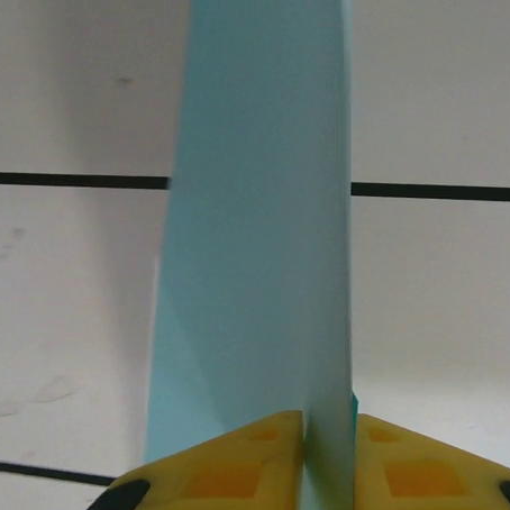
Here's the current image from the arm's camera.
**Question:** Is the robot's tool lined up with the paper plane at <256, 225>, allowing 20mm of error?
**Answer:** No.

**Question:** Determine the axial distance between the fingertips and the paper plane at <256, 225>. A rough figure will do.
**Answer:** 0.06m.

